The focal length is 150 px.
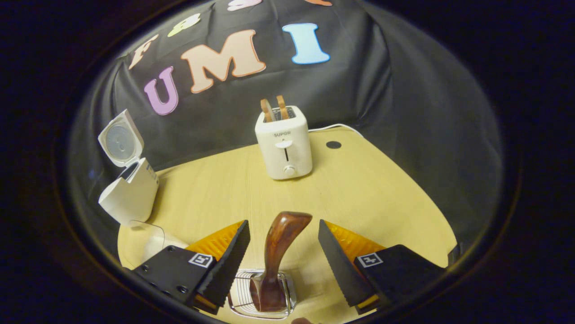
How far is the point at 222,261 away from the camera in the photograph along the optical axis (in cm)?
6.9

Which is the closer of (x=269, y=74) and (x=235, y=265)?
(x=235, y=265)

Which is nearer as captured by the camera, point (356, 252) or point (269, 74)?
point (356, 252)

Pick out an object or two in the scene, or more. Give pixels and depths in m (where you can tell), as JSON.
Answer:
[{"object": "wire chopstick holder", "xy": [260, 300]}, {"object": "toaster", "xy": [283, 143], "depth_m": 0.316}, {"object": "wooden spoon", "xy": [275, 258], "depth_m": 0.121}]

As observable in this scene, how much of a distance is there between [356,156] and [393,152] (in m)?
0.46

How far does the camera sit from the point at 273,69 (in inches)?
19.05

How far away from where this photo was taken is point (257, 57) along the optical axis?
1.446 feet

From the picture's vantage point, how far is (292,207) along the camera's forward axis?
319mm

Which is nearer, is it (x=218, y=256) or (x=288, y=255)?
(x=218, y=256)

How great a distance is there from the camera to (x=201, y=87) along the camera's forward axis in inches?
19.20

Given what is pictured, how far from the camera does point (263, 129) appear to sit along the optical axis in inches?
12.17

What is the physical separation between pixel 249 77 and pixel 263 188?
0.52 m

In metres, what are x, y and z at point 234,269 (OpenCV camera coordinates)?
(-0.042, 0.092, 0.079)

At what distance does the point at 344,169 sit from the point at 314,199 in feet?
0.46

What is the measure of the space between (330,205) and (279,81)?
1.869 feet

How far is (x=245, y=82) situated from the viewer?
513 millimetres

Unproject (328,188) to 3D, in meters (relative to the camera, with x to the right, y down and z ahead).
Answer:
(0.101, 0.063, 0.346)

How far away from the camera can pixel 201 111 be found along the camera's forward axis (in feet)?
1.85
